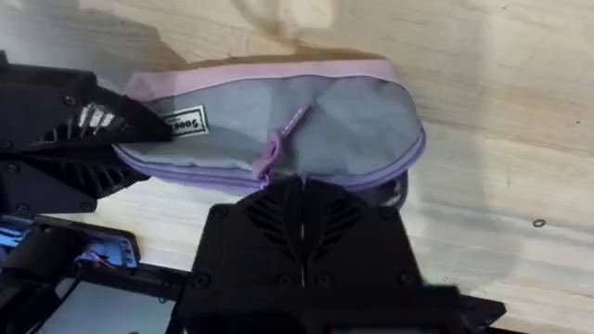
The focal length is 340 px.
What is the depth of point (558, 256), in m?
0.38
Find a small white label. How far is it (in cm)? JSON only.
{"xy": [187, 121], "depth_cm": 24.1}
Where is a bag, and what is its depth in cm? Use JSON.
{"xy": [314, 120], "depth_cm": 22.3}
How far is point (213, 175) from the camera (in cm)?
21.7
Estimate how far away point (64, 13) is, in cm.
25.4
